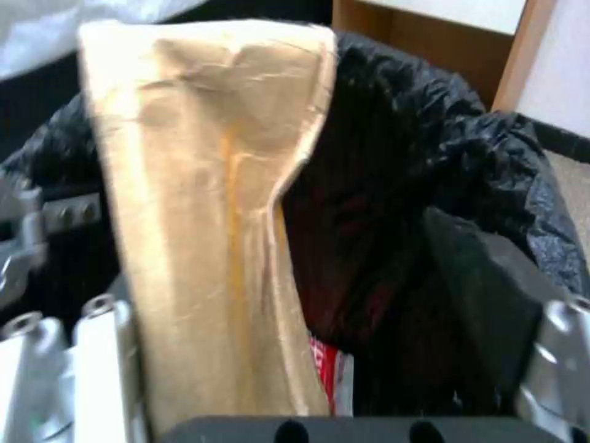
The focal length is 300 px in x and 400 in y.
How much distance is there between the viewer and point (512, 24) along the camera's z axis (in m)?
0.497

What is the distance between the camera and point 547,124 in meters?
0.772

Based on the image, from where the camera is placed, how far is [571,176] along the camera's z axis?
728mm

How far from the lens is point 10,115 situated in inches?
14.87

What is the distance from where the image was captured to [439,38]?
83.9 cm

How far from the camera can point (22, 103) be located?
0.379 m

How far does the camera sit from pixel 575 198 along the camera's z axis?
2.242 feet

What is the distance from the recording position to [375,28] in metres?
0.831

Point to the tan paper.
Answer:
(209, 203)
